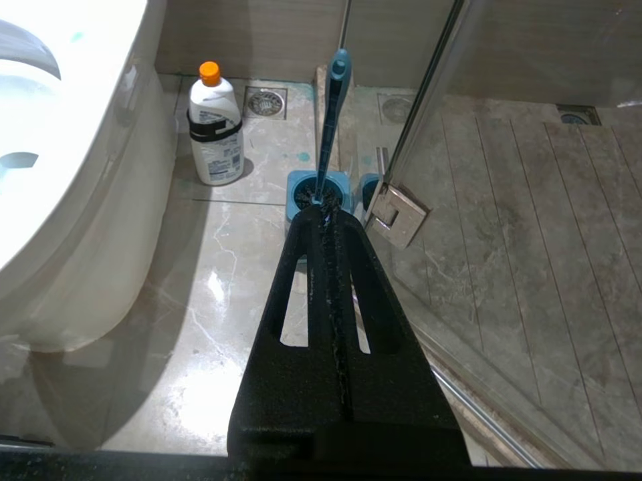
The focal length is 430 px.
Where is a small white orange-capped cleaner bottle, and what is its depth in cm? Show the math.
Location: (213, 130)
Opposite edges: (188, 126), (241, 120)
Apparent span = √((241 − 188)² + (126 − 120)²) = 53 px
True span ≈ 9.0 cm
Distance from the camera = focal length × true span / apparent span = 430 × 9.0 / 53 = 73.0 cm
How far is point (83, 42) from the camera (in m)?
0.492
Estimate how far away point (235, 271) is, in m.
0.764
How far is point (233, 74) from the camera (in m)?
0.956
